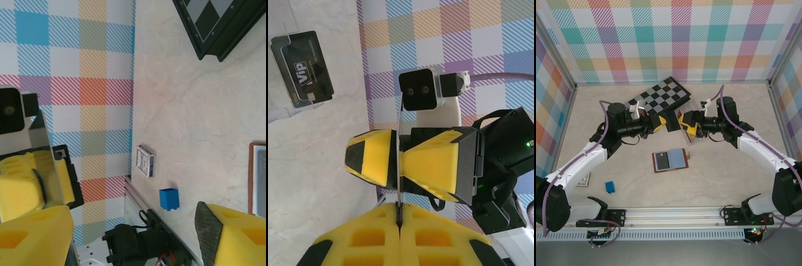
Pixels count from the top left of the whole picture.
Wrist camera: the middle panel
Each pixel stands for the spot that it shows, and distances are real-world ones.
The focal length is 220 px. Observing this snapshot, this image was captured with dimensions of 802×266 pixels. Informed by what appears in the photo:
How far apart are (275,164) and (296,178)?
0.175ft

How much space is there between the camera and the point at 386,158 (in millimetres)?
213

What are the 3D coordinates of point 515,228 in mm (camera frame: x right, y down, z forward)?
(161, 134, 303)

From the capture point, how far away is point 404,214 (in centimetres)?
7.8

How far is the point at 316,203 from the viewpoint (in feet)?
1.429

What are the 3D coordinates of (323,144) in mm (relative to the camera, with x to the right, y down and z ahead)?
(-170, 25, 474)

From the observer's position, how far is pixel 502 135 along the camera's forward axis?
24.7 centimetres

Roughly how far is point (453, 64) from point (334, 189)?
518 millimetres

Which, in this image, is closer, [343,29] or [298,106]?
[298,106]

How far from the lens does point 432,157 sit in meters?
0.142

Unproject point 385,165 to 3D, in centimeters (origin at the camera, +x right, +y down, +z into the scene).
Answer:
(-1.5, 3.2, 21.1)

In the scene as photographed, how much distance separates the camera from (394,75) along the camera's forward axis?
75.5 centimetres

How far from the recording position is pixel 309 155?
16.85 inches

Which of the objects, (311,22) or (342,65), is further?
(342,65)

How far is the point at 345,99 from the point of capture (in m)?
0.580

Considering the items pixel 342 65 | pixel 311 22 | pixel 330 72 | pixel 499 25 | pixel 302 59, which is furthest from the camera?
pixel 499 25

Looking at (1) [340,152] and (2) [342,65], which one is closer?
(1) [340,152]

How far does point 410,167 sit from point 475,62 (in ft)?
2.098

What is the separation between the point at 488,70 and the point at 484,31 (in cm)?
12.1

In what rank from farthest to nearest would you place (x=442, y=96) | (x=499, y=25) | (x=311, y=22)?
(x=499, y=25) → (x=311, y=22) → (x=442, y=96)

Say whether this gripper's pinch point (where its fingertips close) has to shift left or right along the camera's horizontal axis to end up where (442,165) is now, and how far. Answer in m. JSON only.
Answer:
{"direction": "right", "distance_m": 0.027}

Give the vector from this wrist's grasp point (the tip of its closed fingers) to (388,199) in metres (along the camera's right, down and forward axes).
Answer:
(-0.046, 0.212, 0.717)

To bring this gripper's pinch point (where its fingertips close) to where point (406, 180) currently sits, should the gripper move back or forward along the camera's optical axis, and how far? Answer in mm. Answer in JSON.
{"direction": "forward", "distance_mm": 131}

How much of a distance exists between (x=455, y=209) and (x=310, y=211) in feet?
1.504

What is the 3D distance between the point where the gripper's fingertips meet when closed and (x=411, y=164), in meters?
0.050

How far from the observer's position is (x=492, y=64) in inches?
26.55

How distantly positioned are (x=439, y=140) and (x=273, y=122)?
0.304 metres
